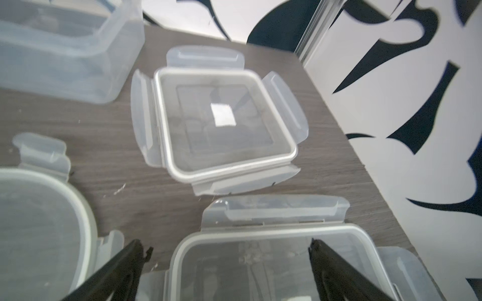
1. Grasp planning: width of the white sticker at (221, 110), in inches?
1.1 in
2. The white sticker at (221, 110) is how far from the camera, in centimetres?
23.6 cm
